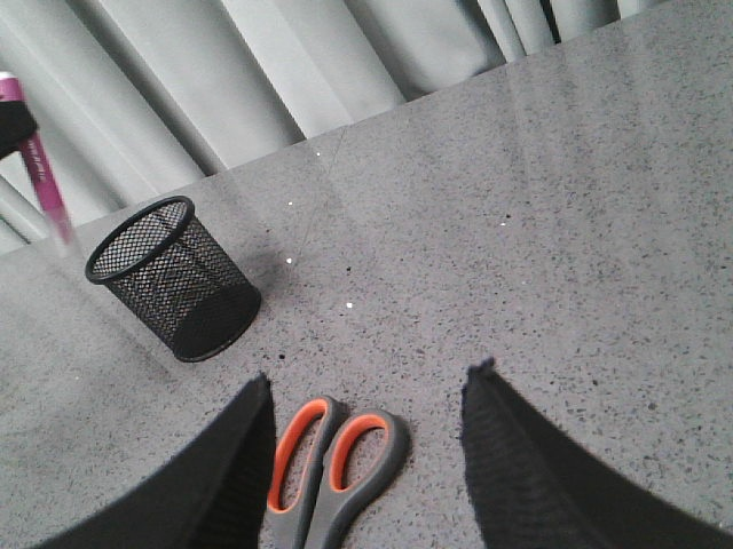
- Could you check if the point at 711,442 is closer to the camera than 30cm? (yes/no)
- Yes
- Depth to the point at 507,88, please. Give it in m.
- It's roughly 0.530m from the lens.
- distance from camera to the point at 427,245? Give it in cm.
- About 40.5cm.
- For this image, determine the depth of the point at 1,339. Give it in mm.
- Looks like 637mm.
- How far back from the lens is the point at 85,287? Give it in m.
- Estimated at 0.637m.
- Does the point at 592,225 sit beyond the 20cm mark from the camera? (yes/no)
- Yes
